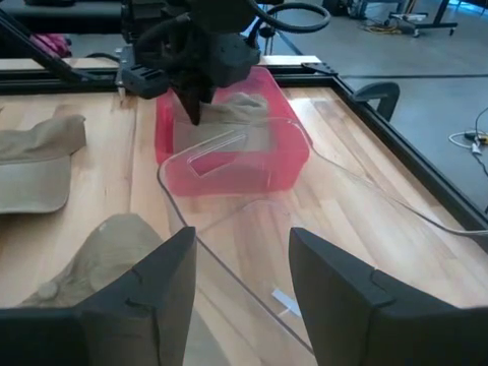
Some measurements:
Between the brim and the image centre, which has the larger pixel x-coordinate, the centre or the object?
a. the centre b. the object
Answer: a. the centre
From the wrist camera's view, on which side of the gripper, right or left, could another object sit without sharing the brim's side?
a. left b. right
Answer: b. right
